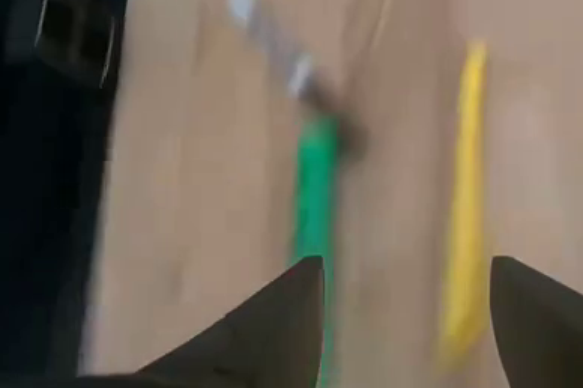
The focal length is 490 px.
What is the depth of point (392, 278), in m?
0.217
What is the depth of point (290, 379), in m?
0.073
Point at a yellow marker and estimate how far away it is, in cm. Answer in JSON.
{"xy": [465, 289], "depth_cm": 20.0}
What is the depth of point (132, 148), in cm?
28.4
